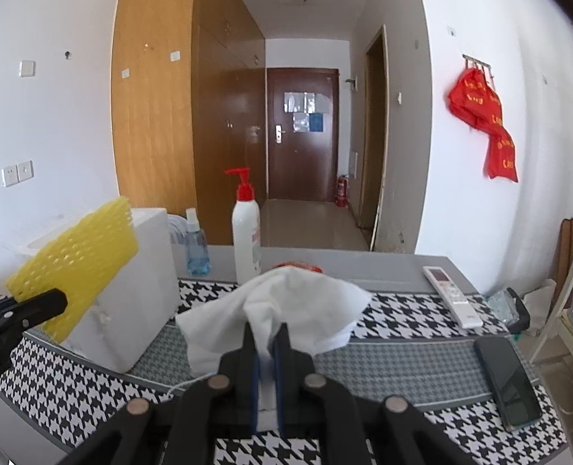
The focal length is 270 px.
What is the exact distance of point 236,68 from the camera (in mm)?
2015

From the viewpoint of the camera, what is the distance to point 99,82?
1.102 m

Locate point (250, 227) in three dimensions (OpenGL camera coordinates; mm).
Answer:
(-56, 8, -411)

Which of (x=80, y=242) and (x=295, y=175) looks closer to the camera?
(x=80, y=242)

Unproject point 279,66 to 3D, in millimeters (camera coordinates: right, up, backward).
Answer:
(-55, 2415, -3278)

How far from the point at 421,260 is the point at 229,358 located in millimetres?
568

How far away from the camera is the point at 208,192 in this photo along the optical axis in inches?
65.06

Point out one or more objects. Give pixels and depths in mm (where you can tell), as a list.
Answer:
- white tissue (286, 310): 130 mm
- black phone (508, 381)
- red packet (299, 266)
- blue spray bottle (196, 250): 462 mm
- houndstooth tablecloth (394, 357): 291 mm
- white remote (452, 297): 380 mm

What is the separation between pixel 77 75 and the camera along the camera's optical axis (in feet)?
2.981

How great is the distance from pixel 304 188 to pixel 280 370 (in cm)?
388.9

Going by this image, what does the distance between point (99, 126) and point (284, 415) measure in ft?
5.712

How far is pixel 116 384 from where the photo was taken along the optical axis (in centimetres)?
22.5

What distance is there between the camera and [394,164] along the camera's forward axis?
68.48 inches

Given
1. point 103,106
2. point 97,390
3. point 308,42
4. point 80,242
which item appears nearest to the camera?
point 80,242

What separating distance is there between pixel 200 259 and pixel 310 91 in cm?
361.2

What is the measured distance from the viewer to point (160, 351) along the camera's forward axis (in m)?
0.287

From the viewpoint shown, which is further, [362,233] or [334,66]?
[334,66]

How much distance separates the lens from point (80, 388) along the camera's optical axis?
0.204m
